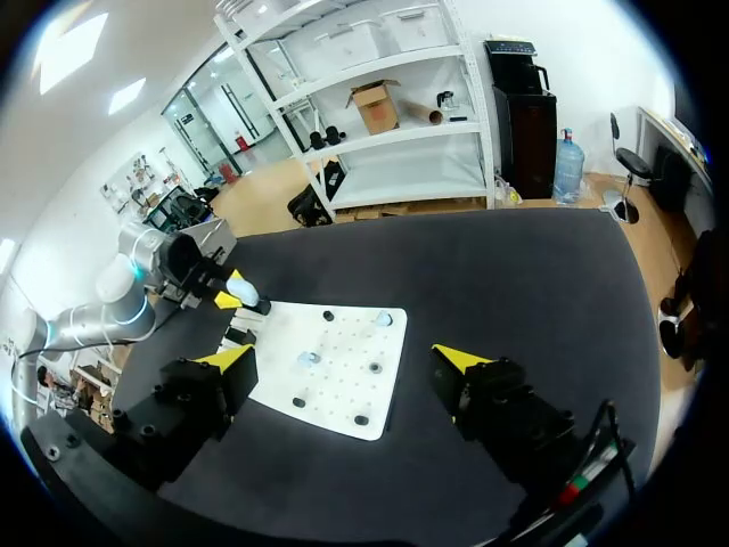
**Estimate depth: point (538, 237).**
It's roughly 272 millimetres from the lens.

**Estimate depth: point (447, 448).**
It's roughly 168 millimetres from the lens.

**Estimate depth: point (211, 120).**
It's roughly 3134 millimetres from the lens.

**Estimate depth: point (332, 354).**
It's roughly 281 millimetres from the lens.

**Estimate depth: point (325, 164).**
It's roughly 2224 millimetres from the lens.

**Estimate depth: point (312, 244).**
It's roughly 452 millimetres from the lens.

